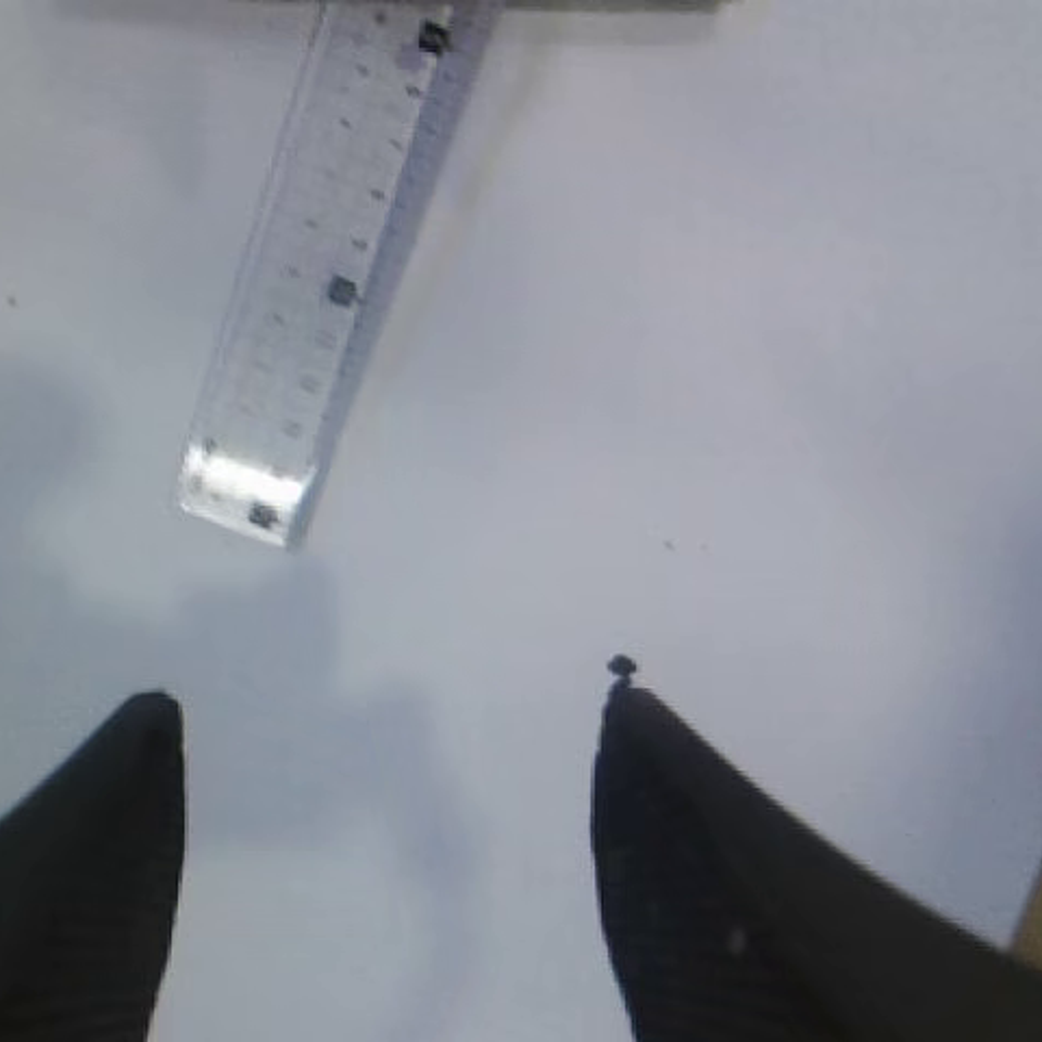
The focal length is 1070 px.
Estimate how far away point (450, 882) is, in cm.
23.8
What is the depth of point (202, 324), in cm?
22.5
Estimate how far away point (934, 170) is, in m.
0.216
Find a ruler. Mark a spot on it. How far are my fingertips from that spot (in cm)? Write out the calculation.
Where the fingertips would meet: at (387, 766), depth ≈ 12.0 cm
Ruler: at (389, 74), depth ≈ 21.8 cm
Forward = object depth - fingertip depth = 21.8 - 12.0 = 9.8 cm
Right of the fingertips ≈ 0.2 cm
Down from the fingertips ≈ -11.5 cm
Straight-line distance = √(forward² + right² + down²) = √(9.8² + 0.2² + (-11.5)²) = 15.1 cm
